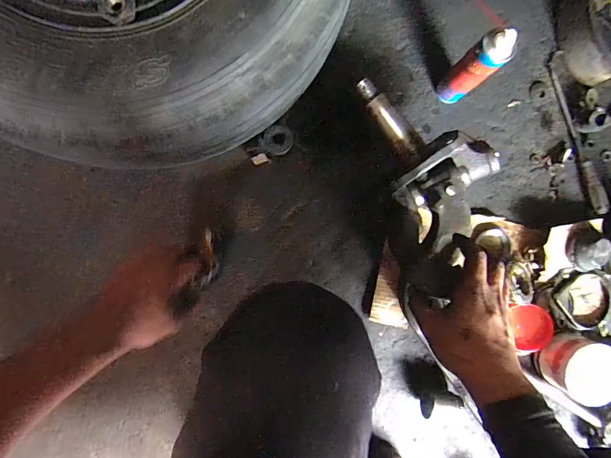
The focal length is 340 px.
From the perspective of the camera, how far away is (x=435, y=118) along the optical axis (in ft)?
2.194

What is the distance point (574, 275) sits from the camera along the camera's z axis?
654 mm

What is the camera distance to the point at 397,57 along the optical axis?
2.176ft

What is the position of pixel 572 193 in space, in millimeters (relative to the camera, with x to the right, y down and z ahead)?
(522, -69, 671)

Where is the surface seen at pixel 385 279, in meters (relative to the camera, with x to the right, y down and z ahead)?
(0.151, 0.095, 0.651)

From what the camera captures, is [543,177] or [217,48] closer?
[217,48]

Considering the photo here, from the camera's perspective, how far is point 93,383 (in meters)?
0.613

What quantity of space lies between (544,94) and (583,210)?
0.238m

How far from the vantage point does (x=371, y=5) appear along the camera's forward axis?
25.88 inches

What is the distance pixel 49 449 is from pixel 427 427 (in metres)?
0.698

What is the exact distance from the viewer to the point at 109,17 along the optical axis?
0.445 metres

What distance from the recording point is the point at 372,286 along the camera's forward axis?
2.139 ft

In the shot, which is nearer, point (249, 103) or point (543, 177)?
point (249, 103)

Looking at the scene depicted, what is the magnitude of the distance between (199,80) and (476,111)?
1.704 ft

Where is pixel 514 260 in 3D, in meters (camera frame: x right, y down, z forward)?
(0.401, 0.060, 0.658)

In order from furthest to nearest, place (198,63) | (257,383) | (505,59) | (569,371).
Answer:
(569,371) → (505,59) → (198,63) → (257,383)

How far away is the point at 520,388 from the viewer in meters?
0.349

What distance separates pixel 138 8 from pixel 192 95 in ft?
0.439

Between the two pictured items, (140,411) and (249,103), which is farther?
(140,411)

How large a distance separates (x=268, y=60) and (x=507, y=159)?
0.506 metres

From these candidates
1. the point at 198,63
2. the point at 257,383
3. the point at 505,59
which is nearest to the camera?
the point at 257,383

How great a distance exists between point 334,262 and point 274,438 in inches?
14.06

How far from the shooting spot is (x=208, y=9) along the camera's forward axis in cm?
44.6
